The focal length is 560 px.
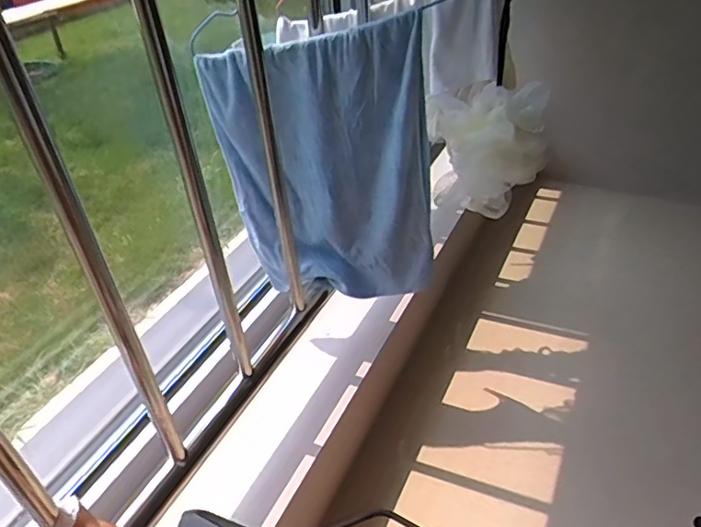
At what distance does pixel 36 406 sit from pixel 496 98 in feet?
6.426

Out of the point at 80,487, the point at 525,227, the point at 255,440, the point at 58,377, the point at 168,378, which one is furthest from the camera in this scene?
the point at 58,377

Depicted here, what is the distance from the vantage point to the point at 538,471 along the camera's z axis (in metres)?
0.875

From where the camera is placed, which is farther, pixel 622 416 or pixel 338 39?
pixel 622 416

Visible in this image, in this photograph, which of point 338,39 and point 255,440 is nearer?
point 338,39

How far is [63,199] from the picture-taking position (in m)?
0.396

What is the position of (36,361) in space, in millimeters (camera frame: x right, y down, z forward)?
(-1176, 367, 2084)

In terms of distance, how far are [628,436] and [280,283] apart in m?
0.706

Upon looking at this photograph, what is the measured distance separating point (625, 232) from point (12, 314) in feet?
8.298

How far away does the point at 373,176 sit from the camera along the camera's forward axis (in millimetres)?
729

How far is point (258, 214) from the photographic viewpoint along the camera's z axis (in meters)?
0.755

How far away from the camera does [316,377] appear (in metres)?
0.861

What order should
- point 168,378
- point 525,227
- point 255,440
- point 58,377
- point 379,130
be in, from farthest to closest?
1. point 58,377
2. point 525,227
3. point 168,378
4. point 255,440
5. point 379,130

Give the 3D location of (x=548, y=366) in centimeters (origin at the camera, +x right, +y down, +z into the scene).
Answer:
(36.6, 18.9, 102.8)

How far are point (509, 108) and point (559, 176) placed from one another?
2.956 feet

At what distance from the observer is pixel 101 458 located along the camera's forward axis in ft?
1.995

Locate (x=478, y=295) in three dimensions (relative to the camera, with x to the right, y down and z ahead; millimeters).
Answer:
(290, 72, 1259)

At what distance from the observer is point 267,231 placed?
2.526 feet

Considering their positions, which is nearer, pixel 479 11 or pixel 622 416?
pixel 479 11

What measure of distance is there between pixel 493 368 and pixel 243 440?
0.473 m

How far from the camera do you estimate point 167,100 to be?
0.470 metres

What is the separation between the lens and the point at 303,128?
69.3 centimetres

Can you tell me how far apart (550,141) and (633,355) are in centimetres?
51.6
